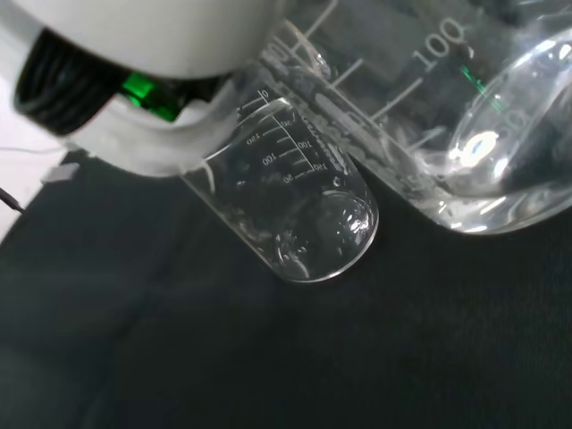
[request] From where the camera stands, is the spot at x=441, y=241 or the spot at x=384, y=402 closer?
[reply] The spot at x=384, y=402.
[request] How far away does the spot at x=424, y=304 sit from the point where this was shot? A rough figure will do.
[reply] 22 centimetres.
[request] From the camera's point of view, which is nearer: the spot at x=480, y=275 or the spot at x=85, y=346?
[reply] The spot at x=480, y=275.
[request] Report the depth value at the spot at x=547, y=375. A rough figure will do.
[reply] 19 centimetres.
